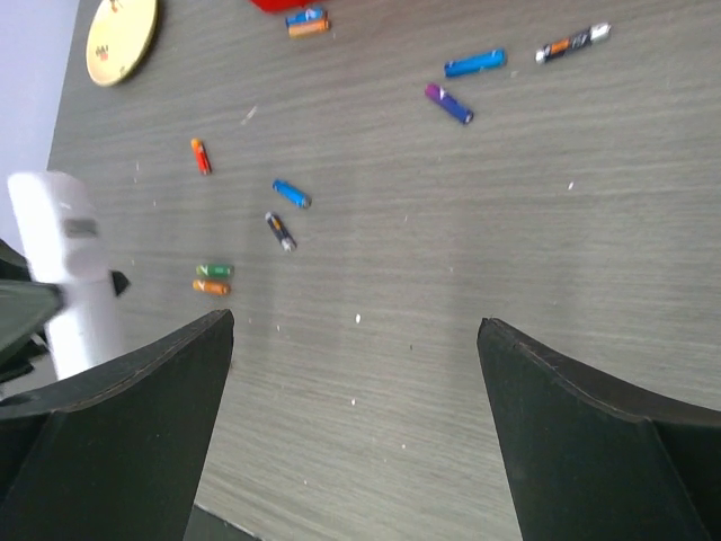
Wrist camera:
**my fingertips and the blue battery near (491,59): how far apart?
1: 0.899 m
2: 0.463 m
3: 1.745 m
4: 0.239 m**
4

